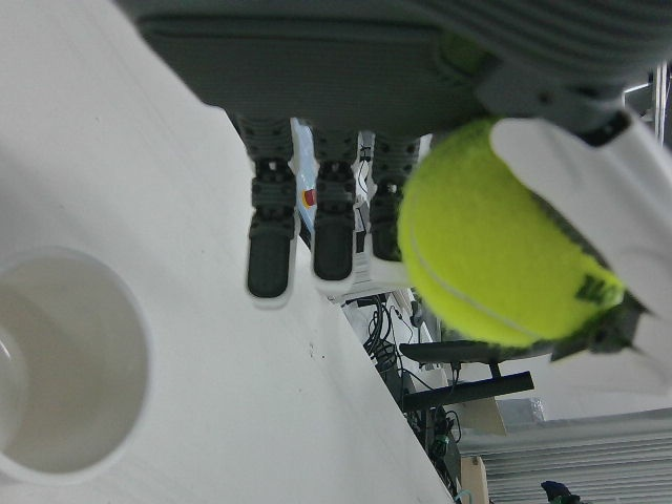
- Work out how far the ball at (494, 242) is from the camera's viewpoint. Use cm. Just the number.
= 10.5
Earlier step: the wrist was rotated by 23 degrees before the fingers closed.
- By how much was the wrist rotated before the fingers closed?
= The wrist was rotated by 23 degrees.
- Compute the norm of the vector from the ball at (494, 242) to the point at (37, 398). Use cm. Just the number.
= 25.8
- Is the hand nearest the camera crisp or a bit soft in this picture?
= A bit soft and blurry
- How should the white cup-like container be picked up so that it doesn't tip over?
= Grip it gently by its sides and lift it straight up, keeping it level.
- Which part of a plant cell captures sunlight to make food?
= The chloroplast
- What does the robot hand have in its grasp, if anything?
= A yellow-green tennis ball
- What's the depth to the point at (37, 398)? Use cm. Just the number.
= 25.6
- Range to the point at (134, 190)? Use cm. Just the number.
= 39.8
